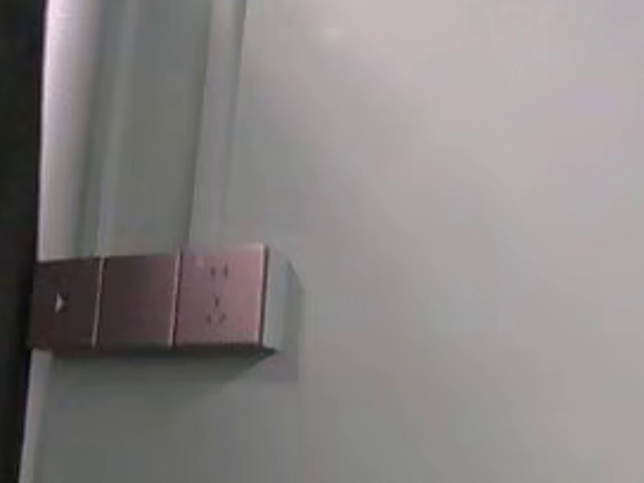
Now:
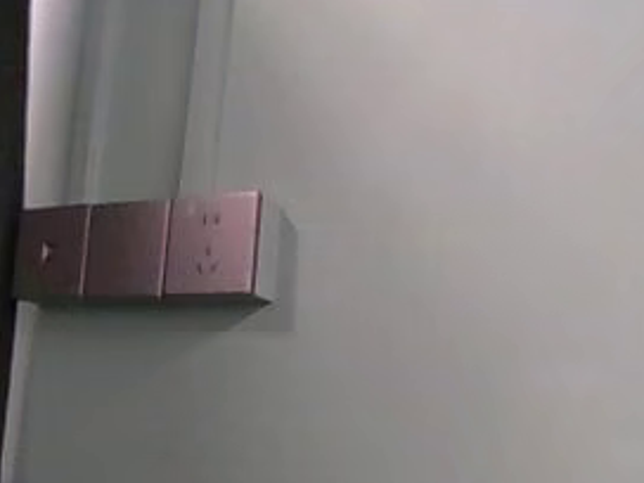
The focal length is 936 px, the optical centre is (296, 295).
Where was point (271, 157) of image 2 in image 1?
[276, 210]
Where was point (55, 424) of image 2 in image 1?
[68, 469]
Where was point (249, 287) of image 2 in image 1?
[257, 337]
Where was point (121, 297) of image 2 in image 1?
[133, 346]
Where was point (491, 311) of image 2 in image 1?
[490, 360]
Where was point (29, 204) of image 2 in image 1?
[43, 257]
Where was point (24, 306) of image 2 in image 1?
[39, 355]
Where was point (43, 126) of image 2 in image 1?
[56, 179]
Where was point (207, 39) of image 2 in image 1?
[214, 95]
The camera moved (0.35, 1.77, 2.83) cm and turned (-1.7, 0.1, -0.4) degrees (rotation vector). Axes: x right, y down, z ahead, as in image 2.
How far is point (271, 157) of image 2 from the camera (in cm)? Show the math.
Match in image 1: (276, 210)
Lens distortion: small
With the camera's turn undone = (276, 210) rotated by (1.7, -0.1, 0.4) degrees = (275, 182)
Shift in y = 182 - 157 = 25 px
Pixels from centre = 182 - 295 = -113 px
Depth = (focal length * move down - pixels from centre * move ahead) / shift = (936 * 1.77 - (-113) * 2.83) / 25 = (1656.72 - (-319.79)) / 25 = 1976.51 / 25 = 79.1 cm
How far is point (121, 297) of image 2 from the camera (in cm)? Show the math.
Match in image 1: (133, 346)
Lens distortion: small
With the camera's turn undone = (133, 346) rotated by (1.7, -0.1, 0.4) degrees = (131, 317)
Shift in y = 317 - 297 = 20 px
Pixels from centre = 317 - 295 = 22 px
Depth = (focal length * move down - pixels from centre * move ahead) / shift = (936 * 1.77 - 22 * 2.83) / 20 = (1656.72 - 62.26) / 20 = 1594.46 / 20 = 79.7 cm
